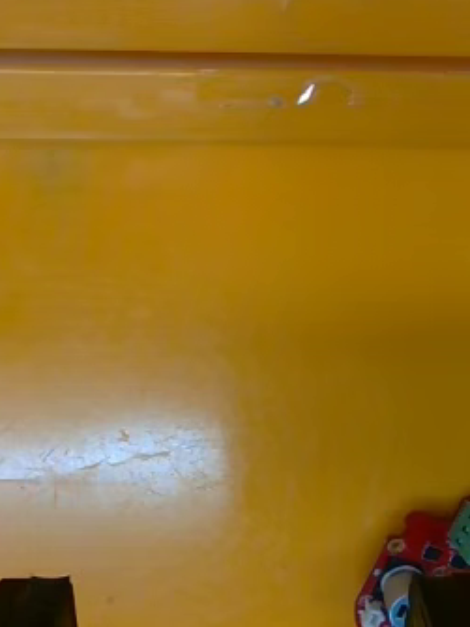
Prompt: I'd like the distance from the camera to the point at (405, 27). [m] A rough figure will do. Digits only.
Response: 0.13

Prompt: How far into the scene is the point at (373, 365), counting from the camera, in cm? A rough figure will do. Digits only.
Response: 24

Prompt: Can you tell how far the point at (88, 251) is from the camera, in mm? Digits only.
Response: 225

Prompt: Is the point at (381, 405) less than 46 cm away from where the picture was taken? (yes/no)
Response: yes

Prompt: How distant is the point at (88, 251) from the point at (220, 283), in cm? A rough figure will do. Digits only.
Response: 4

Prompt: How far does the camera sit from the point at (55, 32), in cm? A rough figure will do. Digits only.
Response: 13

